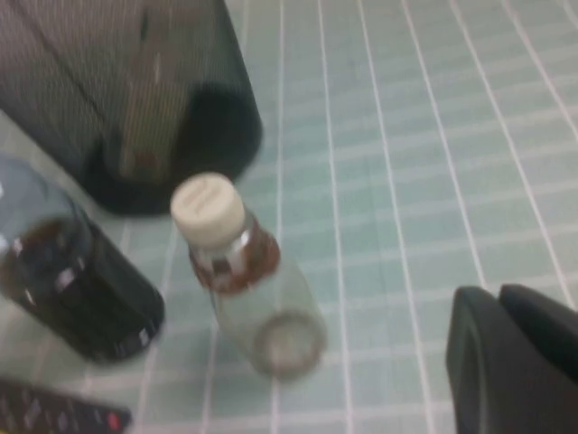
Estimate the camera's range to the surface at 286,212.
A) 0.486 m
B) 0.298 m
A)
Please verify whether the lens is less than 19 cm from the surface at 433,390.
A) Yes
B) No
B)
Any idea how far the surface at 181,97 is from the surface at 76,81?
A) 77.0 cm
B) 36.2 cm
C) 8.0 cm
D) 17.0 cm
C)
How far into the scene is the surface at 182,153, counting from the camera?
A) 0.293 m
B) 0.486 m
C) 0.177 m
B)
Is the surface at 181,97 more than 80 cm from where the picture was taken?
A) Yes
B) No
B)
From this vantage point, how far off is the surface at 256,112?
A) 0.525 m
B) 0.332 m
A)
